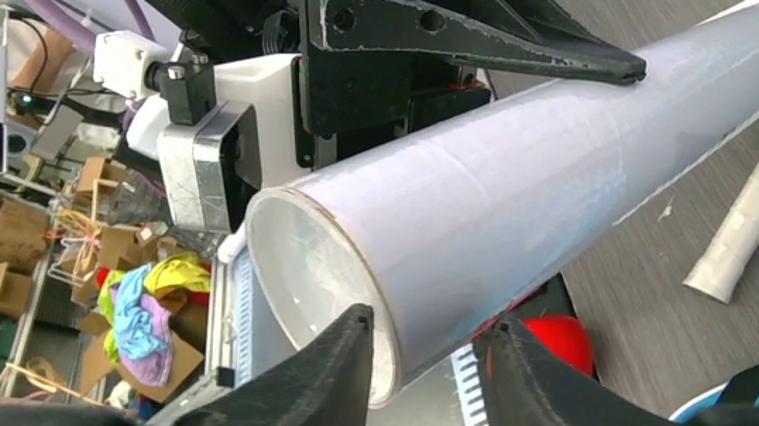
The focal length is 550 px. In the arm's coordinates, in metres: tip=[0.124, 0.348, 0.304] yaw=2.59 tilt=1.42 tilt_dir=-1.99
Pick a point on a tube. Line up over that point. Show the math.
Tube: at (433, 229)
Where the gripper would land: (430, 317)
Offset right in the picture: about 0.011 m
Offset up in the picture: about 0.018 m
Picture right, in the arm's axes = (cos(yaw), sin(yaw)) = (cos(2.59), sin(2.59)) = (-0.852, 0.524)
Picture up, in the arm's axes = (-sin(yaw), cos(yaw)) = (-0.524, -0.852)
Move = offset right * picture right + offset up * picture up = 0.011 * (-0.852, 0.524) + 0.018 * (-0.524, -0.852) = (-0.019, -0.010) m
Goal = tip + move = (0.124, 0.348) + (-0.019, -0.010) = (0.105, 0.338) m
Length of the move = sqrt((-0.019)^2 + (-0.010)^2) = 0.021 m
Lined up already (within 0.02 m)? 0.021 >= 0.02, so no
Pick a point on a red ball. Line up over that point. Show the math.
Red ball: at (562, 335)
Where the gripper would land: (430, 317)
Offset right in the picture: about -0.085 m (measured in the arm's xy plane; from this camera angle, the point appears right of the landing spot)
Offset up in the picture: about 0.079 m (measured in the arm's xy plane; from this camera angle, the point appears below the landing spot)
Picture right, in the arm's axes = (cos(yaw), sin(yaw)) = (cos(2.59), sin(2.59)) = (-0.852, 0.524)
Picture up, in the arm's axes = (-sin(yaw), cos(yaw)) = (-0.524, -0.852)
Move = offset right * picture right + offset up * picture up = -0.085 * (-0.852, 0.524) + 0.079 * (-0.524, -0.852) = (0.031, -0.112) m
Goal = tip + move = (0.124, 0.348) + (0.031, -0.112) = (0.155, 0.236) m
Length of the move = sqrt(0.031^2 + (-0.112)^2) = 0.116 m
Lined up already (within 0.02 m)? 0.116 >= 0.02, so no
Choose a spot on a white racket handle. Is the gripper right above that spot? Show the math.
White racket handle: at (715, 272)
Where the gripper would land: (430, 317)
Offset right in the picture: about 0.017 m
Offset up in the picture: about 0.107 m
Picture right, in the arm's axes = (cos(yaw), sin(yaw)) = (cos(2.59), sin(2.59)) = (-0.852, 0.524)
Picture up, in the arm's axes = (-sin(yaw), cos(yaw)) = (-0.524, -0.852)
Move = offset right * picture right + offset up * picture up = 0.017 * (-0.852, 0.524) + 0.107 * (-0.524, -0.852) = (-0.071, -0.082) m
Goal = tip + move = (0.124, 0.348) + (-0.071, -0.082) = (0.053, 0.266) m
Length of the move = sqrt((-0.071)^2 + (-0.082)^2) = 0.108 m
Lined up (within 0.02 m)? 0.108 >= 0.02, so no
